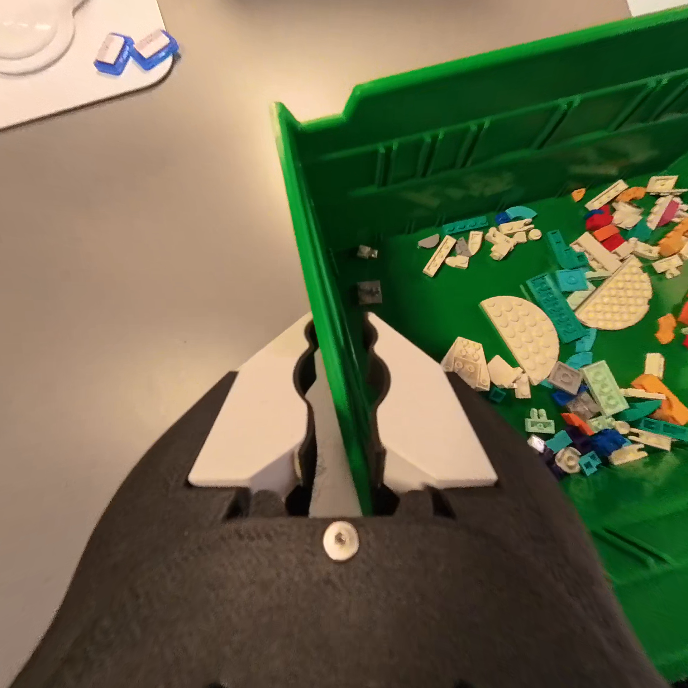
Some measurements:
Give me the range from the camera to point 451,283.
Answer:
about 20.0 cm
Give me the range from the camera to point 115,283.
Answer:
about 20.7 cm
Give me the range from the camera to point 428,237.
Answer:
about 20.5 cm
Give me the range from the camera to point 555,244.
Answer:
about 20.0 cm
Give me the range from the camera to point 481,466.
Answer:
about 6.7 cm
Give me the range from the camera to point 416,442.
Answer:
about 7.2 cm
